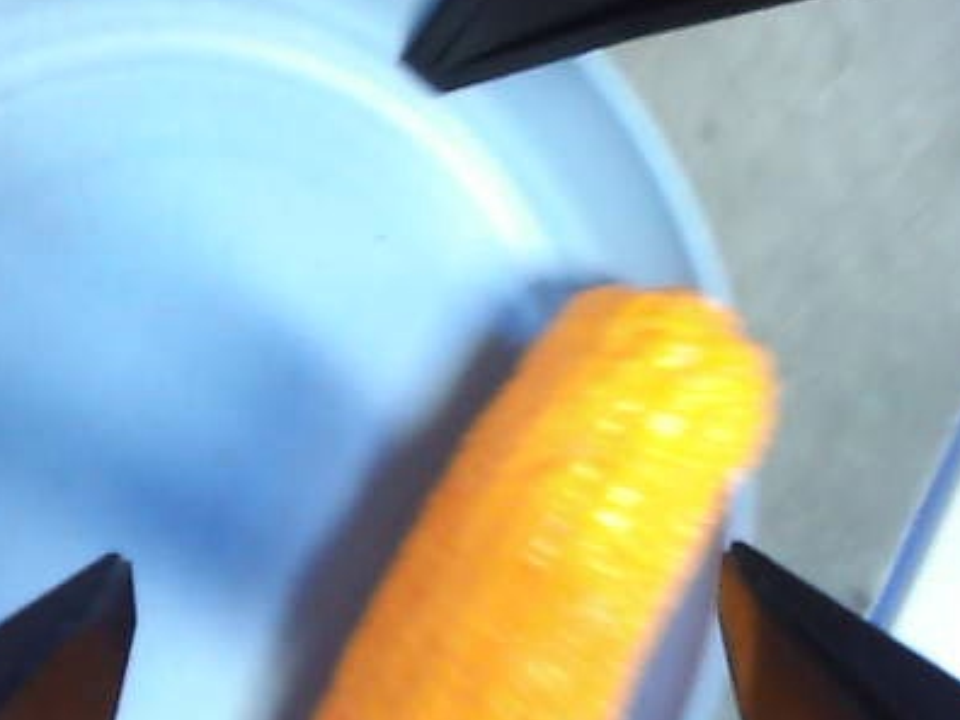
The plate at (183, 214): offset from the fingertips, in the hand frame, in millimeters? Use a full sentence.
The move is 54 mm left, 9 mm up and 122 mm forward.
